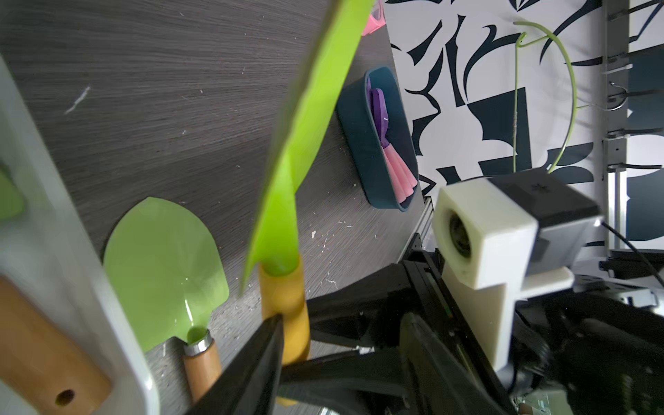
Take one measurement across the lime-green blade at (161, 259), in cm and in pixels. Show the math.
True size: about 10.0 cm
Opposite edges: (136, 205), (197, 336)
Apparent size = sqrt((197 - 136)^2 + (336 - 205)^2) = 145 px
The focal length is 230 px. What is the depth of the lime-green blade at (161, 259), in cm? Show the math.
Distance = focal length * true size / apparent size = 230 * 10.0 / 145 = 15.9 cm
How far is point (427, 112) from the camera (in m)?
0.742
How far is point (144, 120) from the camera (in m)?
0.175
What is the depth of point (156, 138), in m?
0.181
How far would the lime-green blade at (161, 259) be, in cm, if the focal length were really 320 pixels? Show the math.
Distance = focal length * true size / apparent size = 320 * 10.0 / 145 = 22.1 cm
